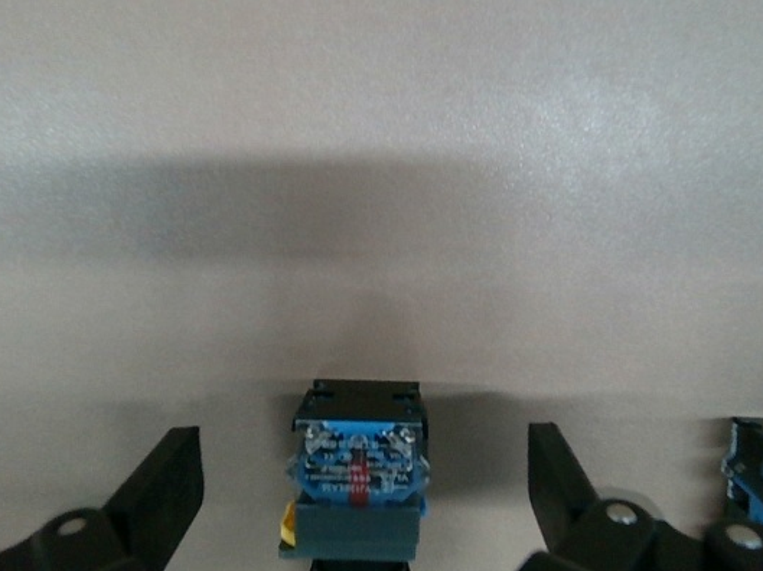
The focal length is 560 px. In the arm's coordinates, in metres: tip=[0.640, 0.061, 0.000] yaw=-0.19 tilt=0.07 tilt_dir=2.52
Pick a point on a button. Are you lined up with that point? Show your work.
Button: at (361, 439)
Where the gripper would land: (364, 434)
Offset right in the image ≈ 0.002 m
Offset up in the image ≈ 0.011 m
Image right, in the arm's axes = (cos(yaw), sin(yaw)) = (cos(-0.19), sin(-0.19)) = (0.982, -0.189)
Image up, in the arm's axes = (-sin(yaw), cos(yaw)) = (0.189, 0.982)
Move = offset right · image right + offset up · image up = 0.002 · (0.982, -0.189) + 0.011 · (0.189, 0.982) = (0.004, 0.010) m
Target = tip + move = (0.640, 0.061) + (0.004, 0.010) = (0.644, 0.071) m
Distance to move = √(0.004² + 0.010²) = 0.011 m
Lined up (within 0.02 m)? 0.011 < 0.02, so yes
